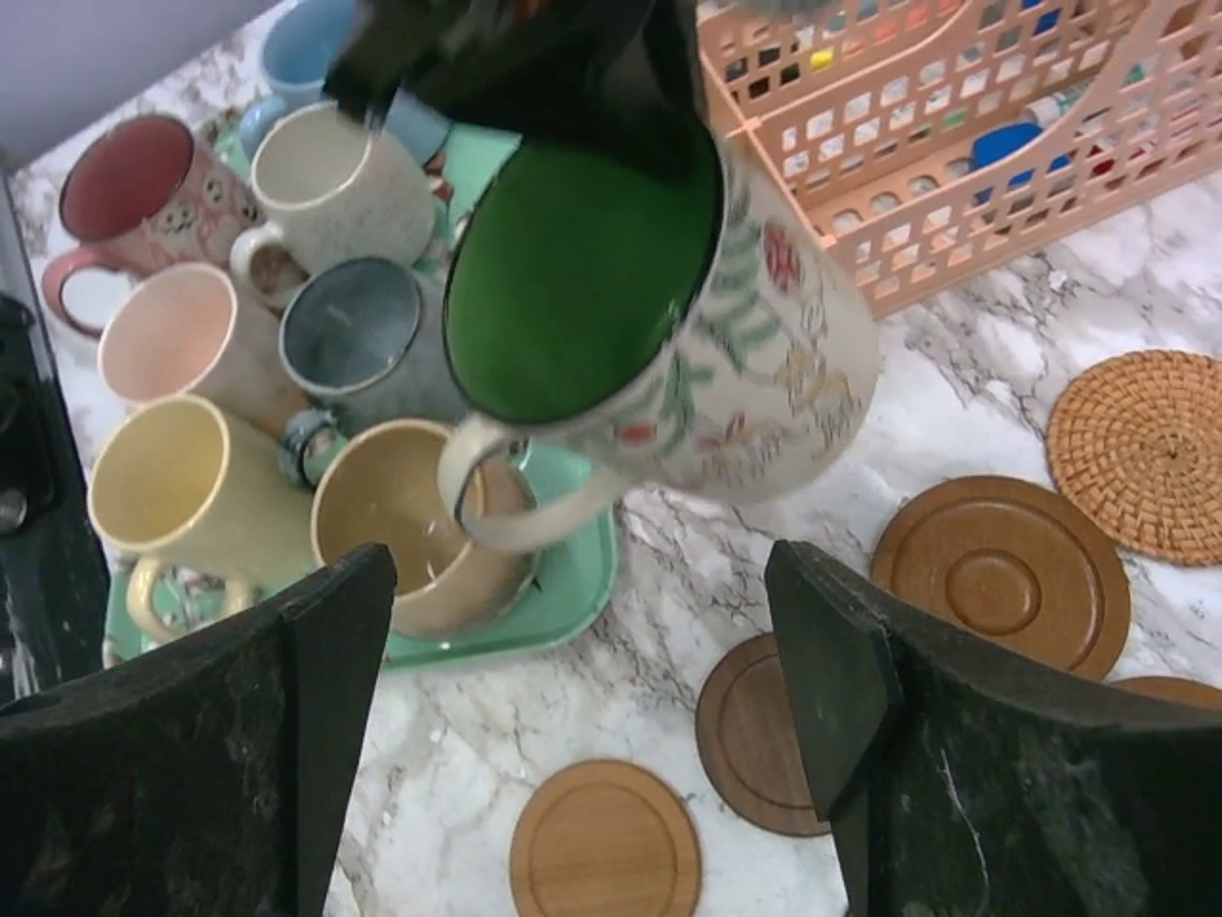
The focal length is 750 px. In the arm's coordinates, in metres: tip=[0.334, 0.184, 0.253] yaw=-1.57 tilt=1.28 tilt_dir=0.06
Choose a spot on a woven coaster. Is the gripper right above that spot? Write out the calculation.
Woven coaster: at (1135, 430)
Spot straight below the gripper: (700, 682)
Gap right in the image: about 0.216 m
Gap up in the image: about 0.107 m
Image right, in the arm's axes = (cos(yaw), sin(yaw)) = (cos(-1.57), sin(-1.57)) = (0.001, -1.000)
Image up, in the arm's axes = (-sin(yaw), cos(yaw)) = (1.000, 0.001)
Move = gap right * image right + gap up * image up = 0.216 * (0.001, -1.000) + 0.107 * (1.000, 0.001) = (0.107, -0.216) m
New position = tip + move = (0.334, 0.184) + (0.107, -0.216) = (0.441, -0.032) m
Length of the move = sqrt(0.107^2 + (-0.216)^2) = 0.241 m
Lined up (within 0.02 m)? 0.241 >= 0.02, so no
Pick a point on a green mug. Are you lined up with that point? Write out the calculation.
Green mug: at (707, 373)
Spot straight below the gripper: (700, 682)
Gap right in the image: about 0.025 m
Gap up in the image: about 0.056 m
Image right, in the arm's axes = (cos(yaw), sin(yaw)) = (cos(-1.57), sin(-1.57)) = (0.001, -1.000)
Image up, in the arm's axes = (-sin(yaw), cos(yaw)) = (1.000, 0.001)
Move = gap right * image right + gap up * image up = 0.025 * (0.001, -1.000) + 0.056 * (1.000, 0.001) = (0.056, -0.025) m
New position = tip + move = (0.334, 0.184) + (0.056, -0.025) = (0.390, 0.159) m
Length of the move = sqrt(0.056^2 + (-0.025)^2) = 0.061 m
Lined up (within 0.02 m)? 0.061 >= 0.02, so no
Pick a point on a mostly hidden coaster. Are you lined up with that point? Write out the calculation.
Mostly hidden coaster: at (995, 554)
Spot straight below the gripper: (700, 682)
Gap right in the image: about 0.142 m
Gap up in the image: about 0.051 m
Image right, in the arm's axes = (cos(yaw), sin(yaw)) = (cos(-1.57), sin(-1.57)) = (0.001, -1.000)
Image up, in the arm's axes = (-sin(yaw), cos(yaw)) = (1.000, 0.001)
Move = gap right * image right + gap up * image up = 0.142 * (0.001, -1.000) + 0.051 * (1.000, 0.001) = (0.051, -0.142) m
New position = tip + move = (0.334, 0.184) + (0.051, -0.142) = (0.385, 0.042) m
Length of the move = sqrt(0.051^2 + (-0.142)^2) = 0.151 m
Lined up (within 0.02 m)? 0.151 >= 0.02, so no
